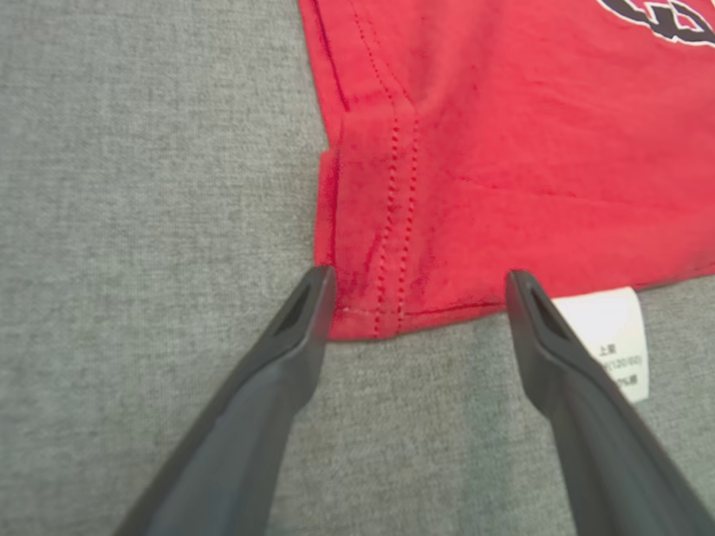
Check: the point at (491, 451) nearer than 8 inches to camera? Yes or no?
yes
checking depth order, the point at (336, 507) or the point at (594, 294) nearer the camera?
The point at (336, 507) is closest.
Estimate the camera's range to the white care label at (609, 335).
The depth is 4.0 inches.
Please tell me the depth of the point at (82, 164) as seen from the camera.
The depth is 3.9 inches.
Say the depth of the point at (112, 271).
3.6 inches from the camera.
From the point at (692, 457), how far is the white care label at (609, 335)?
The distance is about 1.9 inches.
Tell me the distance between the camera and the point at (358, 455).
The camera is 3.6 inches from the point at (358, 455).
